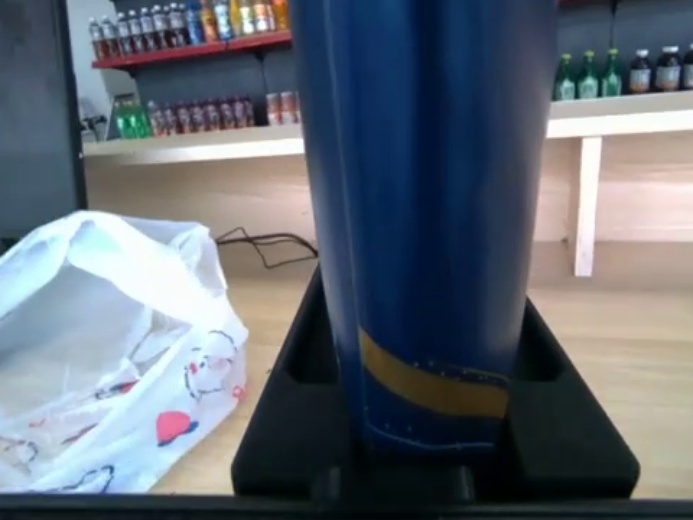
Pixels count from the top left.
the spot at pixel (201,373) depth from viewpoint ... 0.37 meters.
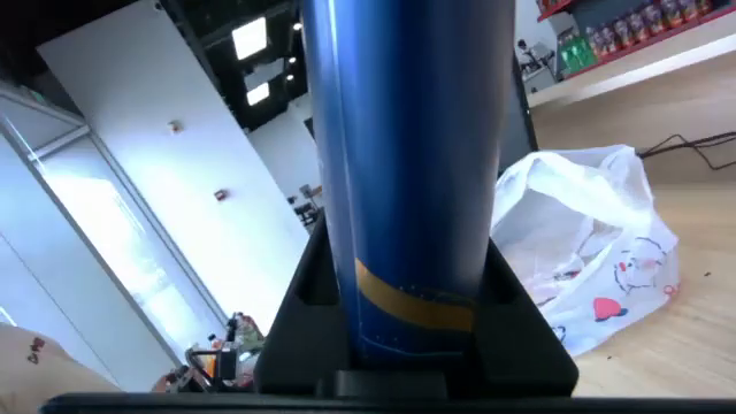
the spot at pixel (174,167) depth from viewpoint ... 3.11 meters.
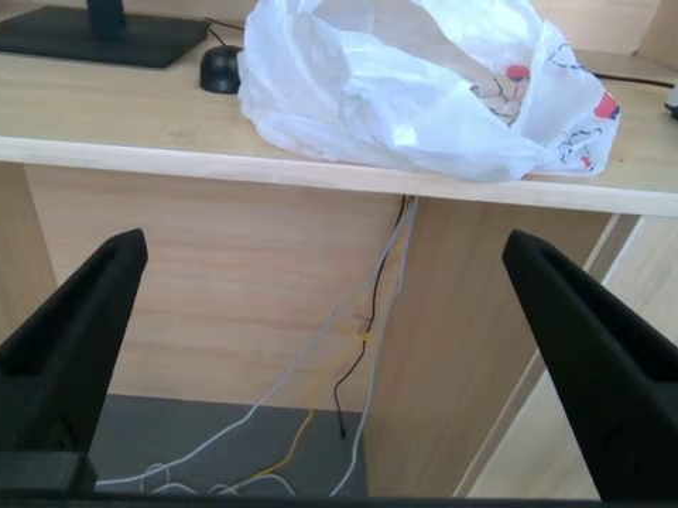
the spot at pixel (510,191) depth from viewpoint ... 0.34 meters.
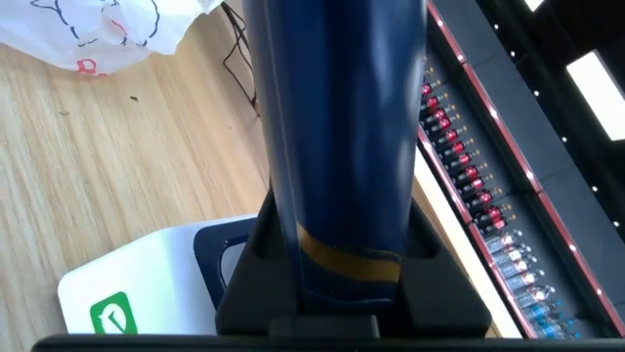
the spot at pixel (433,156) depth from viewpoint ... 1.84 meters.
